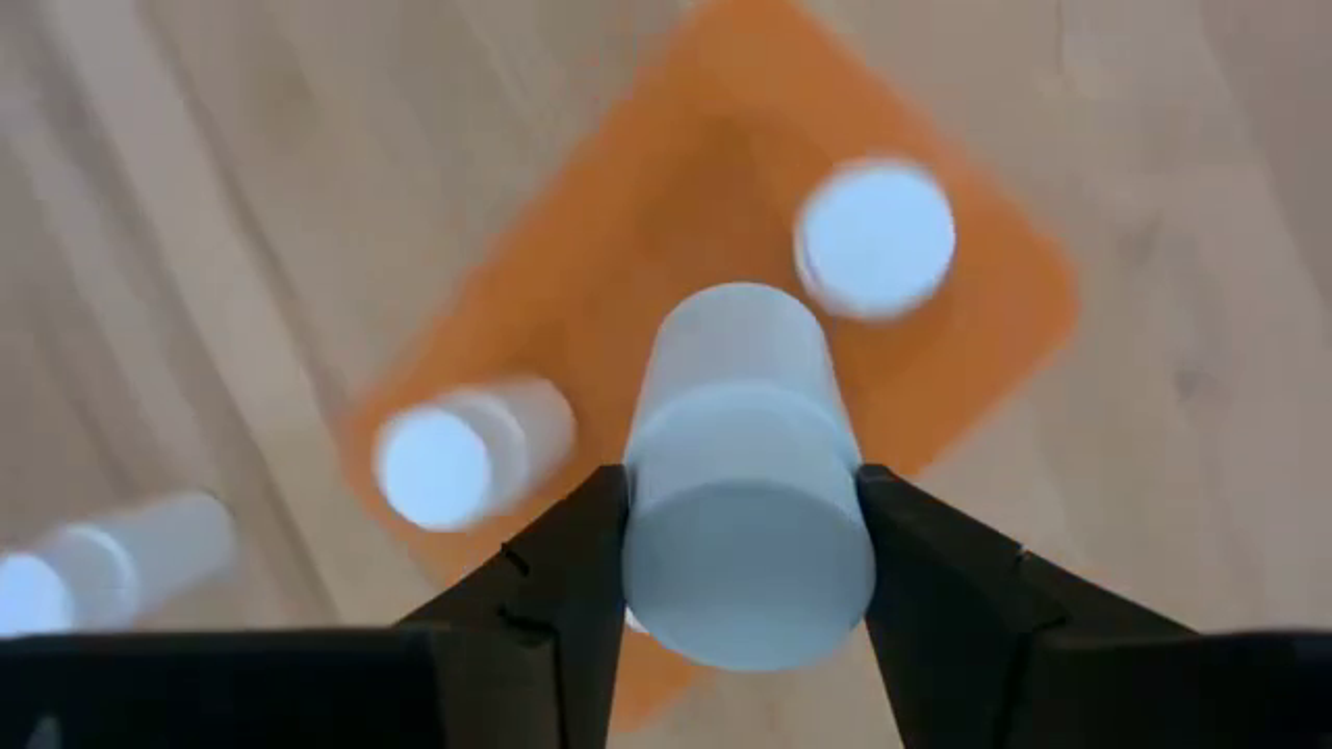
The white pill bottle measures 0.03 meters across.
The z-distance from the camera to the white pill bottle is 0.09 meters.
